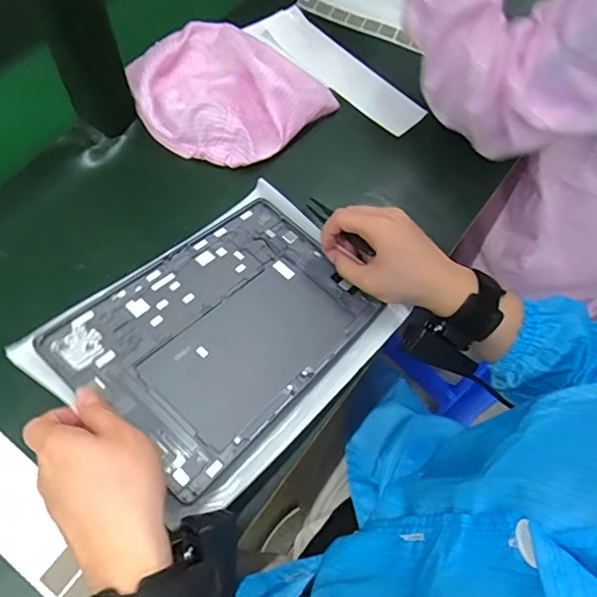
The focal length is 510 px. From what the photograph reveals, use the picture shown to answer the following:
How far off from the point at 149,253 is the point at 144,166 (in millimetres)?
96

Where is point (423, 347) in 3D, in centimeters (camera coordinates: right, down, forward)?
(11.5, 4.5, 46.7)

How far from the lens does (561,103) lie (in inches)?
18.52

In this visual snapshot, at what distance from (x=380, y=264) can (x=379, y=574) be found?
0.777 feet

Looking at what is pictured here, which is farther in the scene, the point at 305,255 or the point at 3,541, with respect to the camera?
the point at 305,255

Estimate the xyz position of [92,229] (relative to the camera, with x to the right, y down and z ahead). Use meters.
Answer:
(-0.203, -0.068, 0.500)

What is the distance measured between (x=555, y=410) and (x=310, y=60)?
0.506 m

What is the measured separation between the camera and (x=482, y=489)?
0.284m

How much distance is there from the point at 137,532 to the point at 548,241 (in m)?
0.569

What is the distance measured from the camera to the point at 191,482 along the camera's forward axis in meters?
0.349

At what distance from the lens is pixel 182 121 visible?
51.5cm

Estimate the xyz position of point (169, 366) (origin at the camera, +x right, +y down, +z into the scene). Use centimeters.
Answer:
(-10.0, 5.3, 39.5)

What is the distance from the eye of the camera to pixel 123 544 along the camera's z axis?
27.4cm

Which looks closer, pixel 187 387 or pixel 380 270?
pixel 187 387

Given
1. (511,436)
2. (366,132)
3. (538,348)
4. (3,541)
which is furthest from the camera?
(366,132)

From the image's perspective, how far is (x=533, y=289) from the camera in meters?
0.683

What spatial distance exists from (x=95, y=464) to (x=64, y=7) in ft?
1.161

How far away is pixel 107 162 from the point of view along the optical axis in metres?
0.526

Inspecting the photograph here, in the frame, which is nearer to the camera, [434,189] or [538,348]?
[538,348]

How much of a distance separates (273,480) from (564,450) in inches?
8.66

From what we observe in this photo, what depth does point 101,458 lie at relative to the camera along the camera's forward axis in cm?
30.1

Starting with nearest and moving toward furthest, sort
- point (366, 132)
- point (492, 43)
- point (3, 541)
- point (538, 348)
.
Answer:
point (3, 541) → point (538, 348) → point (492, 43) → point (366, 132)

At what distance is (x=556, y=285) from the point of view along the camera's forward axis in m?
0.666
